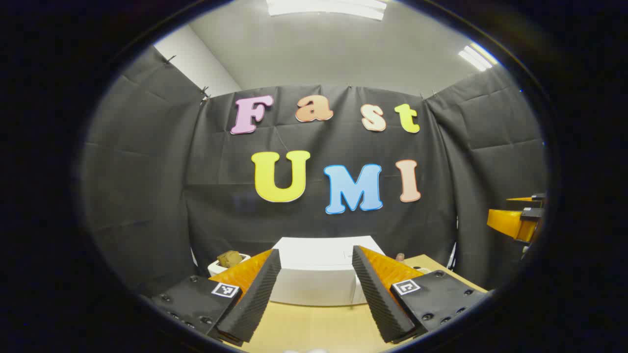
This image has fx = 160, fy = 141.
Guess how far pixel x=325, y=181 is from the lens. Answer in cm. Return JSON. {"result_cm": 86.7}
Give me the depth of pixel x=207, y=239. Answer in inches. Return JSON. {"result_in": 28.3}
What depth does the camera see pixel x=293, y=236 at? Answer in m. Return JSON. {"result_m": 0.797}
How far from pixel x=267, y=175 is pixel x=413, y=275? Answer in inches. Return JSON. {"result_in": 33.3}
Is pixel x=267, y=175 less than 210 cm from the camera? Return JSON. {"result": true}
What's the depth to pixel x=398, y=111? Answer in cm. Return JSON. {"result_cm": 100.1}
